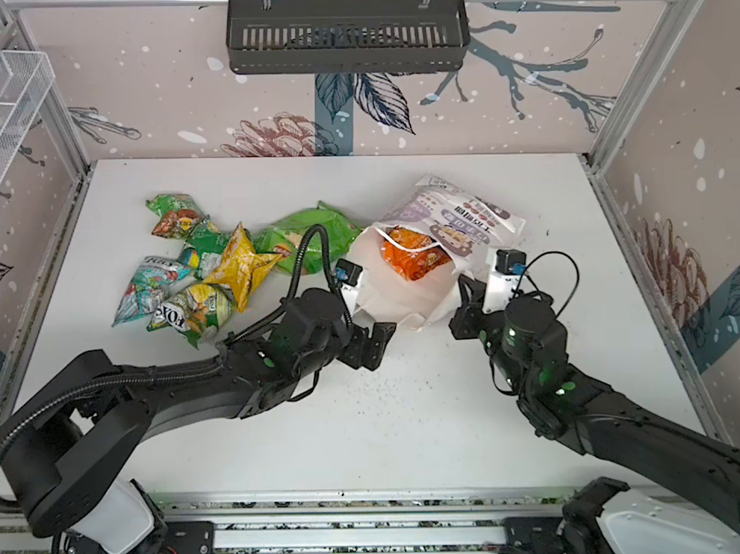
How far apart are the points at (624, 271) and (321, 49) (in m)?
0.728
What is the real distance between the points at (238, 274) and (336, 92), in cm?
45.0
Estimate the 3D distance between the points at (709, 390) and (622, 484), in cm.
41.4
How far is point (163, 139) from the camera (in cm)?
122.1
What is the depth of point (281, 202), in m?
1.142
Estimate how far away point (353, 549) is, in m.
0.757
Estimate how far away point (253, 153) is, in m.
1.260
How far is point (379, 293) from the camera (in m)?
0.969
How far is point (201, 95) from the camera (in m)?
1.137
